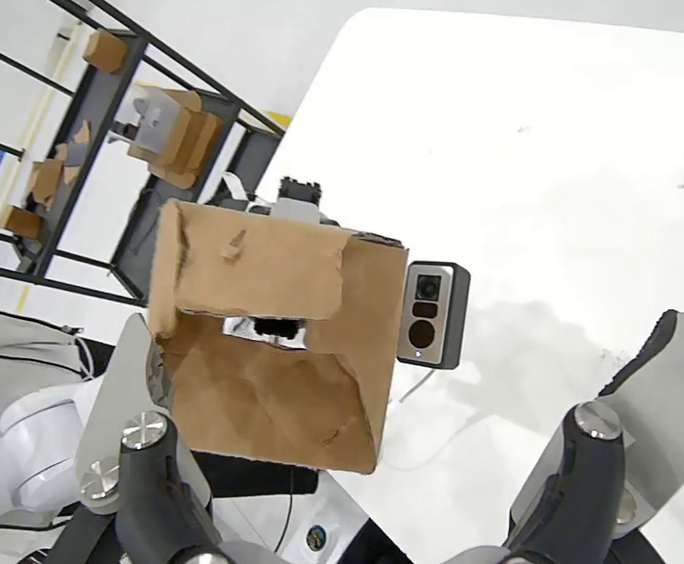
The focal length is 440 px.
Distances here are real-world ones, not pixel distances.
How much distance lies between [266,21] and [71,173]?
1.448 metres

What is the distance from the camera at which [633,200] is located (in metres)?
0.390

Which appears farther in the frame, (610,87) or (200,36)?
(200,36)

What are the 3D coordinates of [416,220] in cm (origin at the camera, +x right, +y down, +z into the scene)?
(8.6, -7.7, 54.4)

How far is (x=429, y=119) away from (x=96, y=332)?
2342mm

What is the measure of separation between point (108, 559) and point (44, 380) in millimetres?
796

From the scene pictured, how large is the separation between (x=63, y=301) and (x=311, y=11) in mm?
2109

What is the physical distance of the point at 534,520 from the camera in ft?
0.222

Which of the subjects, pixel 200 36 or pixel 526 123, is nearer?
pixel 526 123

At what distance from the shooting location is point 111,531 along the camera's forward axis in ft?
0.270

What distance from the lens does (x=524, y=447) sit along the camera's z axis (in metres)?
0.401

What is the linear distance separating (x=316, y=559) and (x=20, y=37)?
4697 millimetres

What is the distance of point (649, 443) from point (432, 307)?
0.192m

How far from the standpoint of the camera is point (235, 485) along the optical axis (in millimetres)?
1028

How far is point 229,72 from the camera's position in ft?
7.725

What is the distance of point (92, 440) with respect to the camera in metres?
0.092

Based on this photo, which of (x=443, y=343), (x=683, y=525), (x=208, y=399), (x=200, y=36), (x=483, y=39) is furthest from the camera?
(x=200, y=36)

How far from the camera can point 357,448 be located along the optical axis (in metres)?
0.153

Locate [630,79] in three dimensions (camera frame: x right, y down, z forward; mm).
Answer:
(294, -212, 417)

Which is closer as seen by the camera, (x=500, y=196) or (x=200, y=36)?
(x=500, y=196)

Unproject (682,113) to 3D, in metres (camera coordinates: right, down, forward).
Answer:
(0.322, -0.162, 0.378)

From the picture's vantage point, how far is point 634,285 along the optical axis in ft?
1.227

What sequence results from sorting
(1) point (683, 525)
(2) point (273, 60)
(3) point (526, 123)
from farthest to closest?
1. (2) point (273, 60)
2. (3) point (526, 123)
3. (1) point (683, 525)
